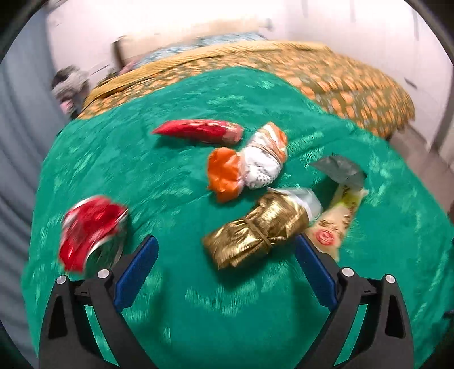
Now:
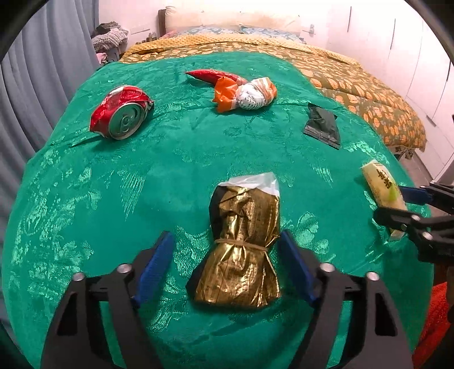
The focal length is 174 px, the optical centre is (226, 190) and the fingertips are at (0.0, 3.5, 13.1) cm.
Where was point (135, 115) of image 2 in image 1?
[111, 245]
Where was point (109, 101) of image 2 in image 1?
[74, 234]
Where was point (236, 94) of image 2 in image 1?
[240, 171]
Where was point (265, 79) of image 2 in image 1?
[270, 128]
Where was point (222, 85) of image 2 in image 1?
[217, 163]
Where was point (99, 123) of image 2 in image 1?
[71, 269]
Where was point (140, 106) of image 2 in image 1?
[113, 235]
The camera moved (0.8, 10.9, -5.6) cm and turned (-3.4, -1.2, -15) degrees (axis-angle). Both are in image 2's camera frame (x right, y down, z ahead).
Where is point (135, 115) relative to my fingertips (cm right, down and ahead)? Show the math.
In image 1: (111, 245)
Lens distortion: too large to triangulate
Estimated depth ~ 18.6 cm
Right of the camera ~ -11.6 cm
Down from the camera ~ -9.6 cm
Offset = (right, down, depth) - fingertips = (-11.6, -9.6, 18.6) - (0.0, 3.5, 13.1) = (-11.6, -13.1, 5.5) cm
Between the fingers? no
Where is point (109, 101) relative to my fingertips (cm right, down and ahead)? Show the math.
In image 1: (74, 234)
Lens distortion: too large to triangulate
Estimated depth ~ 16.2 cm
Right of the camera ~ -14.8 cm
Down from the camera ~ -11.3 cm
Offset = (right, down, depth) - fingertips = (-14.8, -11.3, 16.2) - (0.0, 3.5, 13.1) = (-14.8, -14.8, 3.1) cm
Between the fingers? no
